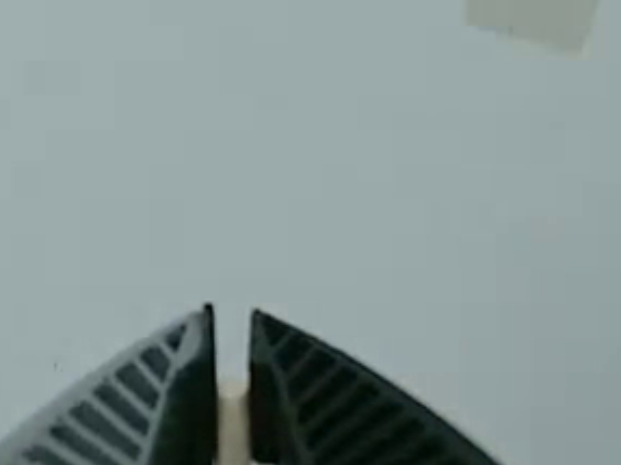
**If I'm looking through this camera, how far away is pixel (x=533, y=433)?**
16.2 in or so.

**How far do you reckon pixel (x=156, y=236) is from pixel (x=455, y=171)?**
Estimated: 4.6 in.

**the depth at pixel (x=576, y=223)?**
Depth: 15.4 in.

**What's the range from the camera to pixel (x=139, y=288)?**
Around 14.1 in.

**Please compute the straight-line distance between pixel (x=139, y=288) and pixel (x=576, y=223).**
Best guess: 6.8 in.

**What's the distance from my viewpoint to pixel (x=156, y=236)?**
The depth is 14.0 in.

**Is pixel (x=342, y=83) less than 20 in out from the lens?**
yes

